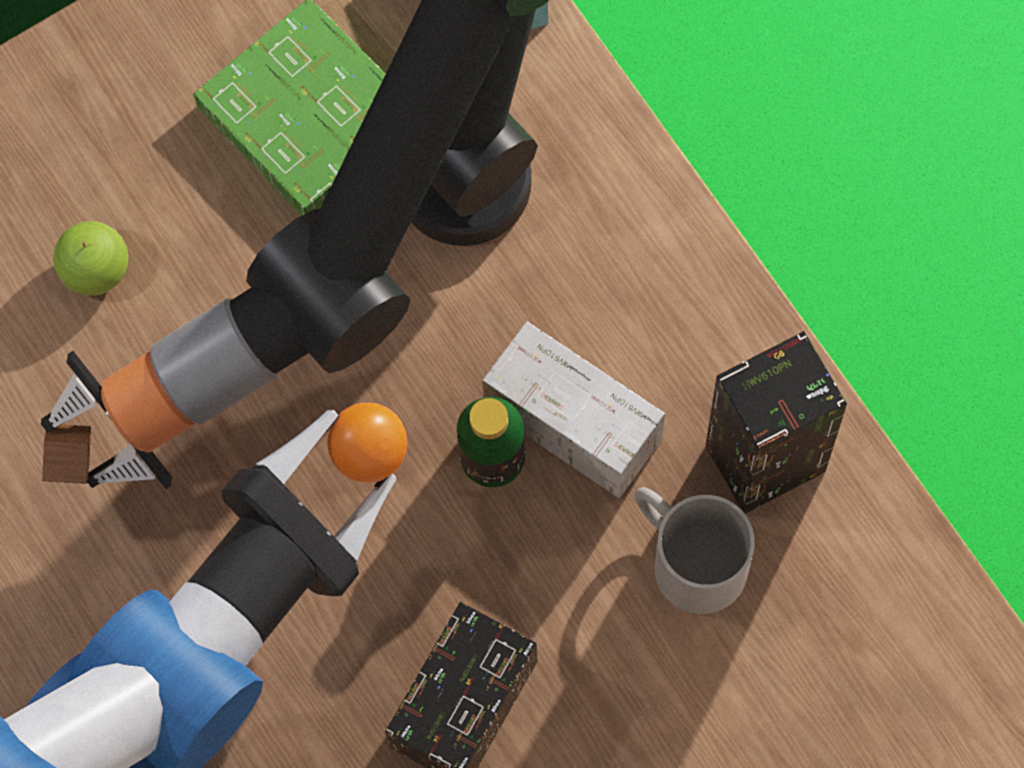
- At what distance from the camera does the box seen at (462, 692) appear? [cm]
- 218 centimeters
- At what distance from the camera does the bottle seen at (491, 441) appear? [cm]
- 221 centimeters
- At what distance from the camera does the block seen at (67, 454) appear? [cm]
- 220 centimeters
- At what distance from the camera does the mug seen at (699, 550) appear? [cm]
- 228 centimeters
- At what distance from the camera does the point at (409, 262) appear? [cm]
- 236 centimeters
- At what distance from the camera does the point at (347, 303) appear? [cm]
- 213 centimeters
